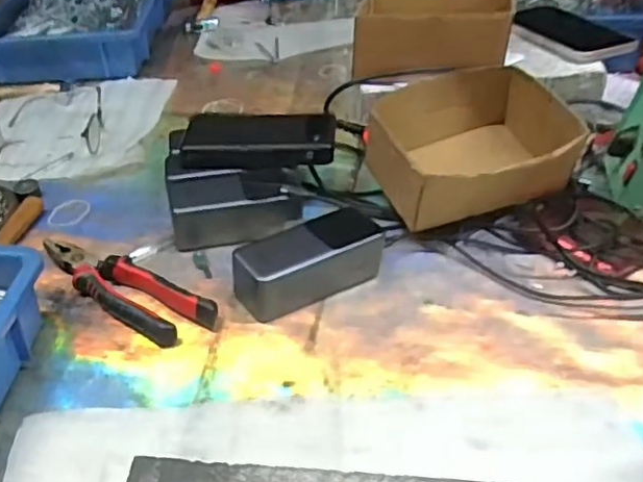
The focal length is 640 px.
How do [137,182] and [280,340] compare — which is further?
[137,182]

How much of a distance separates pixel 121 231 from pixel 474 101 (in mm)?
384

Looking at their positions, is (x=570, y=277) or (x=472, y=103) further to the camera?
(x=472, y=103)

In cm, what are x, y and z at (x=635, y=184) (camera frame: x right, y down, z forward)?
(27.0, -4.6, 66.5)

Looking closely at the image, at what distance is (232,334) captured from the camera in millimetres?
544

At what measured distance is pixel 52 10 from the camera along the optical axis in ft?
3.600

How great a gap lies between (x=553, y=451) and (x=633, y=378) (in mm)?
100

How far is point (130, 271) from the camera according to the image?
23.10 inches

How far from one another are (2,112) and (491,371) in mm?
711

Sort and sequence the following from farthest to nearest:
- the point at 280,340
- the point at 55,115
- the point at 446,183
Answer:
the point at 55,115 > the point at 446,183 > the point at 280,340

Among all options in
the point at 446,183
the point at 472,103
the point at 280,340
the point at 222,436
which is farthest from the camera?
the point at 472,103

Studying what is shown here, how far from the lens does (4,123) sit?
82.4cm

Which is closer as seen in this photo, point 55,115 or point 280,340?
point 280,340

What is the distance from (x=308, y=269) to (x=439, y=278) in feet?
0.430

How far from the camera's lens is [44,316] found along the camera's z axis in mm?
547

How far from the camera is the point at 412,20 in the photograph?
27.91 inches

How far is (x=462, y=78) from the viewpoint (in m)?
0.696

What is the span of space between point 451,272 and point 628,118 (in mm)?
231

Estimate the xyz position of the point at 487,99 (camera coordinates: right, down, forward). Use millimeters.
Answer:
(155, -138, 711)

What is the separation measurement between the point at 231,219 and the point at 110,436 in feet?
0.864

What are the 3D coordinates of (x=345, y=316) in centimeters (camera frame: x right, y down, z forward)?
(1.7, 6.7, 57.1)

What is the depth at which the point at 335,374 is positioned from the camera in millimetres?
517

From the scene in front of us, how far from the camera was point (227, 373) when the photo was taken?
508 mm
